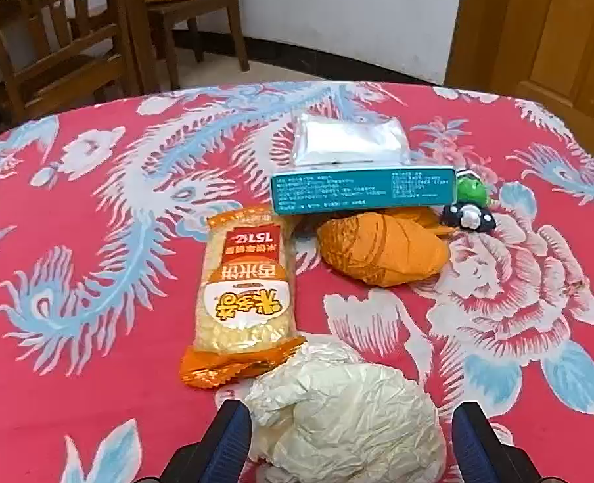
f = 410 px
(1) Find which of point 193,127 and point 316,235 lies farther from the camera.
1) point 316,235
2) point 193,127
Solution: 2) point 193,127
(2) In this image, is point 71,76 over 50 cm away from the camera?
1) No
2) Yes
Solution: 2) Yes
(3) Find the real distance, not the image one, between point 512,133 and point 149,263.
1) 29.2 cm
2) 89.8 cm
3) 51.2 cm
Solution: 1) 29.2 cm
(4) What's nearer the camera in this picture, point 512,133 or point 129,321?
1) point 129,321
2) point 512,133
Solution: 1) point 129,321
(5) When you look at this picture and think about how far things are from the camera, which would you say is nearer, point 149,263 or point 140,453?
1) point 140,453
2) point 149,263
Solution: 1) point 140,453
